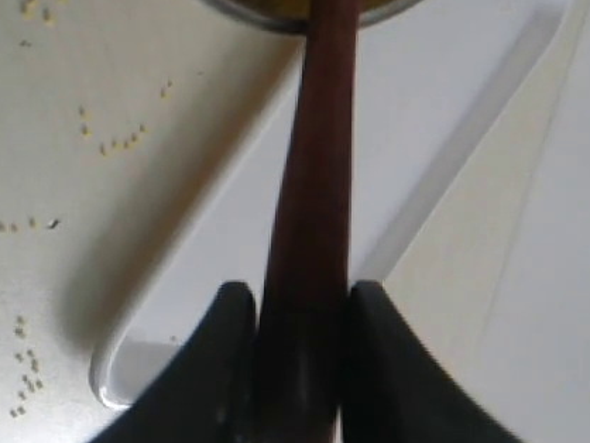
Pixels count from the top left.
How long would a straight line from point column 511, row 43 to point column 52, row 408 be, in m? 0.274 m
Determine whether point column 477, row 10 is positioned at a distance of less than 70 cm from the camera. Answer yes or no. Yes
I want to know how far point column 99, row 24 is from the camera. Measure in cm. 15.8 cm
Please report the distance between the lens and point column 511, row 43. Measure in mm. 357 mm
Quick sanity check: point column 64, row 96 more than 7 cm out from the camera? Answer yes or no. Yes
